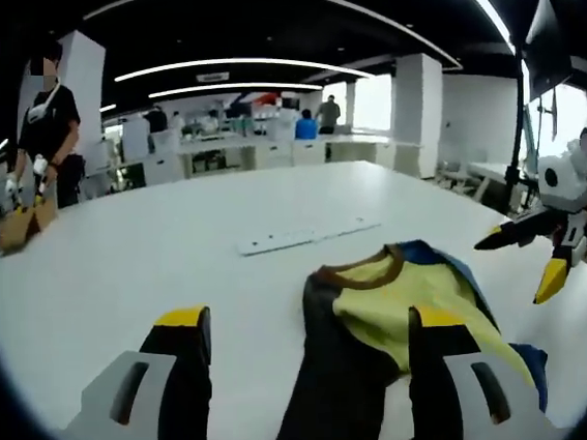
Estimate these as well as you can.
Operator: Which object lies further away from the lens, the point at (152, 95) or the point at (446, 184)?
Robot: Farther: the point at (152, 95)
Operator: How much depth separates the point at (409, 193) from the point at (364, 78), in m? Round it.
Robot: Estimated 4.0 m.
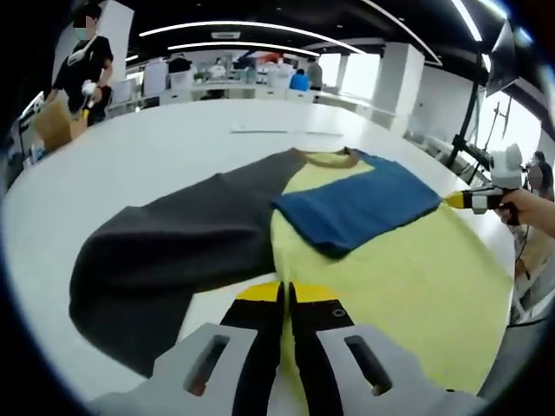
Operator: Which object lies further away from the lens, the point at (145, 165) or the point at (408, 71)?
Robot: Farther: the point at (408, 71)
Operator: How much depth separates the point at (207, 172) from the point at (155, 101), in m? Round it.
Robot: Estimated 1.3 m.
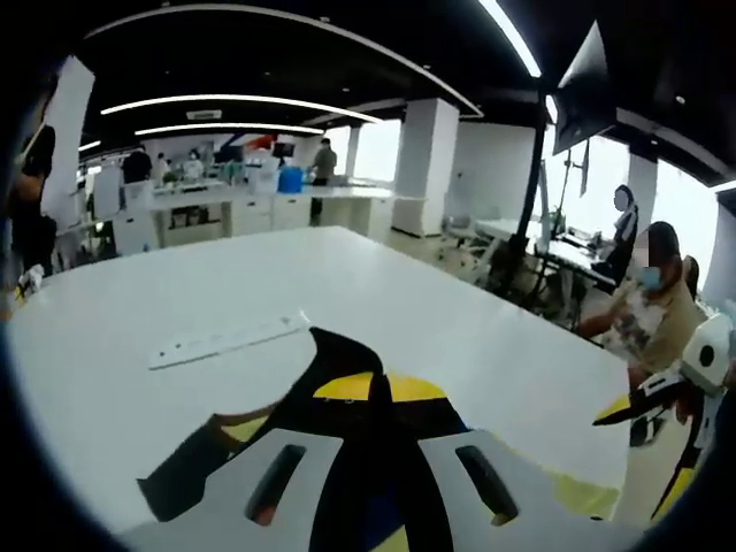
Operator: Which object lies further away from the lens, the point at (392, 106) or the point at (239, 321)?
Robot: Farther: the point at (392, 106)
Operator: How much depth separates the point at (361, 320) from the point at (289, 188), in m? Round it.
Robot: Estimated 1.8 m.
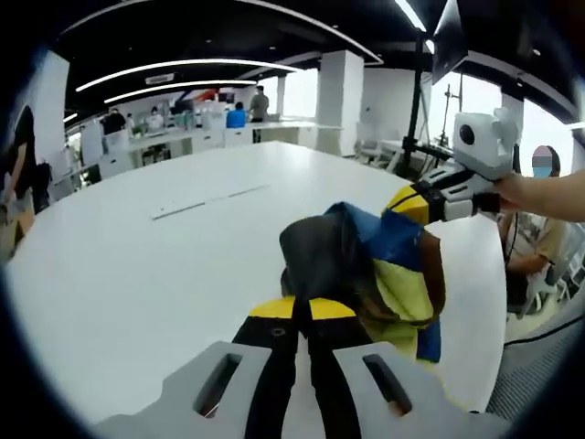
Operator: Which object lies further away from the lens, the point at (405, 333) or the point at (359, 98)?
Robot: Farther: the point at (359, 98)
Operator: How much depth separates the point at (427, 310) from the point at (341, 106), in m? Round it.
Robot: Estimated 3.4 m.
